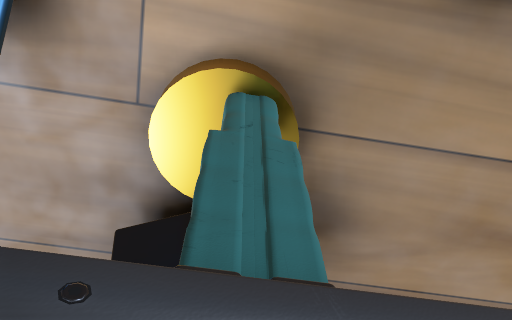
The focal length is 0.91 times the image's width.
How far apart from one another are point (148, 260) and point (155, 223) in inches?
0.79

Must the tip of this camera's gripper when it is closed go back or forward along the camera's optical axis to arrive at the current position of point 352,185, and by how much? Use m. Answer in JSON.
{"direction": "forward", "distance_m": 0.034}

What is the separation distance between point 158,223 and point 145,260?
0.020 metres

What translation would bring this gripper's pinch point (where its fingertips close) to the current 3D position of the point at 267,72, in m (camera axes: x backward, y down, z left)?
(-0.006, -0.022, -0.009)

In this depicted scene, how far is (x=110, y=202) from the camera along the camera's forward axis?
9.66 inches

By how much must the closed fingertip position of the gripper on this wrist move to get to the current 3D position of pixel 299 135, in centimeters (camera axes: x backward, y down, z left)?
(-2.1, 0.6, -2.5)

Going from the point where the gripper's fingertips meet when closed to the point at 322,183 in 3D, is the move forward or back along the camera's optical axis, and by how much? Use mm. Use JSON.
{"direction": "forward", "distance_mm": 33}

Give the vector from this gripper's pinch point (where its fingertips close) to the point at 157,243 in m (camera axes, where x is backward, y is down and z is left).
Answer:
(-0.012, 0.057, 0.042)

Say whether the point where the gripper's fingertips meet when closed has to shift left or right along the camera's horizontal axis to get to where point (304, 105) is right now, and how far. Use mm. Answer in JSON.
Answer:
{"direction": "right", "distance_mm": 26}

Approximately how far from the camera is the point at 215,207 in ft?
0.384

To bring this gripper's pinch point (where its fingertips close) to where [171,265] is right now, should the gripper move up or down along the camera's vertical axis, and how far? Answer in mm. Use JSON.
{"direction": "down", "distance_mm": 65}

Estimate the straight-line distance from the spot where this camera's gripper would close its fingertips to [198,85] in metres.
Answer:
0.026

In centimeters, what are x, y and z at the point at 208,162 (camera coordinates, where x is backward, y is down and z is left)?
(-13.8, 0.1, 1.4)

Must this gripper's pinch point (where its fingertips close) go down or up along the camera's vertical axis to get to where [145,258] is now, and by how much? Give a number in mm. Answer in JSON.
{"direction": "down", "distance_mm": 63}

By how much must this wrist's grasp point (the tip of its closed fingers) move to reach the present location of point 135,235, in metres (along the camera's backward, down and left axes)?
(-0.018, 0.054, 0.054)

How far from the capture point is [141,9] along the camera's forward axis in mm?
201

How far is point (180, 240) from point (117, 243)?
3.3cm

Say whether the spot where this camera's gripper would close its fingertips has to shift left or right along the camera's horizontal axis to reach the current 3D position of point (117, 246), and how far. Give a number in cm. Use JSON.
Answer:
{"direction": "left", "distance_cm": 6.2}

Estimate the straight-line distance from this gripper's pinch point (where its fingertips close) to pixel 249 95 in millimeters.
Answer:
12

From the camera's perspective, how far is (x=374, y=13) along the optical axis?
0.203 meters
